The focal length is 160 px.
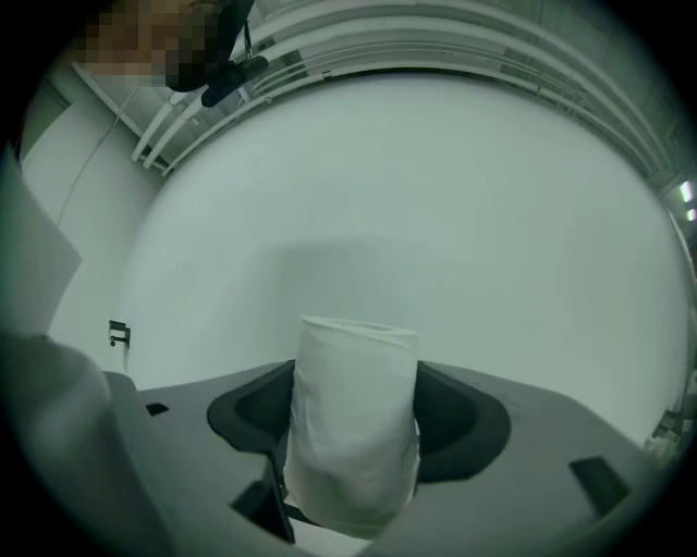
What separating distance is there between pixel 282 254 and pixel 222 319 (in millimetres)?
170

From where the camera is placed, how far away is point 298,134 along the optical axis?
37.0cm

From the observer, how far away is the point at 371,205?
0.843 ft

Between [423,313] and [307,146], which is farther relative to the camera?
[307,146]

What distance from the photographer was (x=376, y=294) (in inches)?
8.43

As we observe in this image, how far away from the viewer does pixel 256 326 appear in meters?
0.24

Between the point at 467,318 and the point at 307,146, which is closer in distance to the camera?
the point at 467,318

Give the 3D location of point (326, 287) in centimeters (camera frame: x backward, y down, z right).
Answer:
(-23.2, 1.2, -3.4)

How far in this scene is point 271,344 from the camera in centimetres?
22.5

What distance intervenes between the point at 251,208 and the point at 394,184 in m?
0.30

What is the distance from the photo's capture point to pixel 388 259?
22.5 cm

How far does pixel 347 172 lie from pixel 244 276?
27.7 cm

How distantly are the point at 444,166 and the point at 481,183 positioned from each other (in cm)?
7.7

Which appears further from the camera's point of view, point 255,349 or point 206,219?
point 206,219

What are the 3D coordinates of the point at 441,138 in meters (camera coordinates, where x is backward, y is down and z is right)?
(-0.283, -0.329, 0.213)

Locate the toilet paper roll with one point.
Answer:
[352,419]

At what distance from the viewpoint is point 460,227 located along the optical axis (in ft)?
0.71

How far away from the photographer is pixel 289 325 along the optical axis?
228 mm
